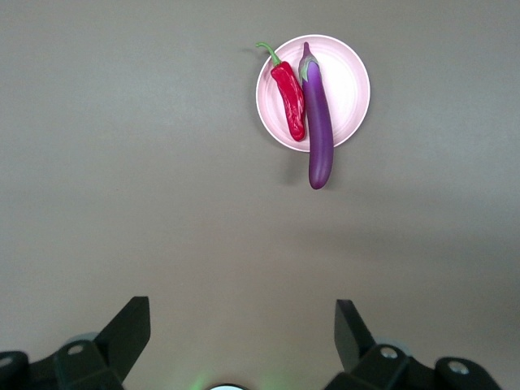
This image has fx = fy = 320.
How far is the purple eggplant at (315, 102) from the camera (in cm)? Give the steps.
True span ~ 22.4 cm
Edges: (311, 53), (323, 185)
Span in the image = sqrt((323 - 311)**2 + (185 - 53)**2) = 133 px
Depth = focal length * true span / span in the image = 320 * 22.4 / 133 = 53.9 cm
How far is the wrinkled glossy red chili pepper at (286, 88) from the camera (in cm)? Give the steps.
True span ~ 15.6 cm
Edges: (271, 48), (304, 134)
Span in the image = sqrt((304 - 271)**2 + (134 - 48)**2) = 92 px
Depth = focal length * true span / span in the image = 320 * 15.6 / 92 = 54.3 cm
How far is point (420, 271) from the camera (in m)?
0.623
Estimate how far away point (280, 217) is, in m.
0.619
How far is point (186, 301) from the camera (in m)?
0.664
